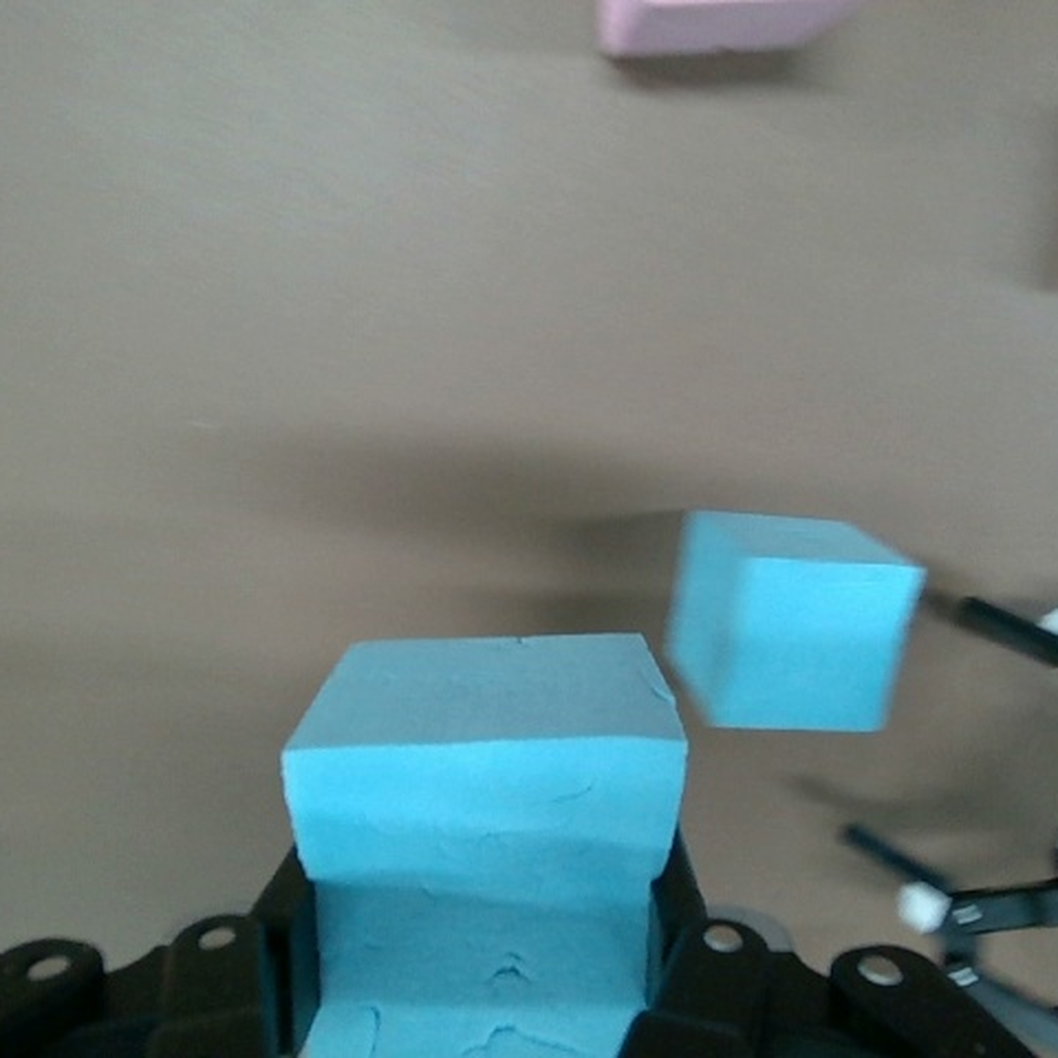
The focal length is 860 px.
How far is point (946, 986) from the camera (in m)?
0.104
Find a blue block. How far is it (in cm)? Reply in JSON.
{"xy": [483, 787], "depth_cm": 12.9}
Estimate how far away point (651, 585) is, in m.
0.329
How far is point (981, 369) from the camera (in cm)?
31.9
